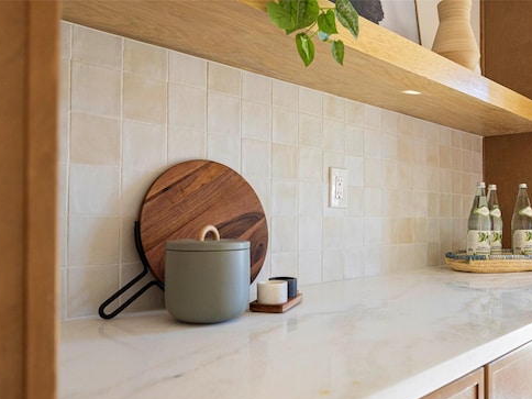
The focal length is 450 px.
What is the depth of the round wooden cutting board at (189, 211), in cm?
95.6
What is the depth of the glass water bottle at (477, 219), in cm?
160.8
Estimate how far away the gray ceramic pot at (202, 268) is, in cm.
74.9
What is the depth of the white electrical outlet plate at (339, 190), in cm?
131.5
